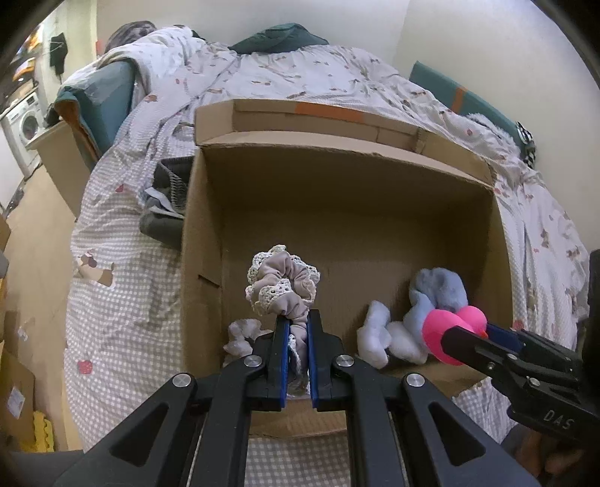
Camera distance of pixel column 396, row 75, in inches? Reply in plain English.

Looking through the camera, pixel column 396, row 75 is about 35.8 inches away.

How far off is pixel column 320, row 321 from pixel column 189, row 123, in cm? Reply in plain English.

Taking depth into account, pixel column 189, row 123 and pixel column 320, row 321 are 50.7 centimeters apart.

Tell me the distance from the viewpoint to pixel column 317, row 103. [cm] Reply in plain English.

From the lens, pixel column 317, row 103 is about 27.4 centimeters away.

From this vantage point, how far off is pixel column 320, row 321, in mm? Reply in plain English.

Looking through the camera, pixel column 320, row 321 is about 108 millimeters away.

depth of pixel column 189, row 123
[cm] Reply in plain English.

Pixel column 189, row 123 is at a depth of 40.8 centimeters.

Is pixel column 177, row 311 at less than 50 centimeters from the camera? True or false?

true

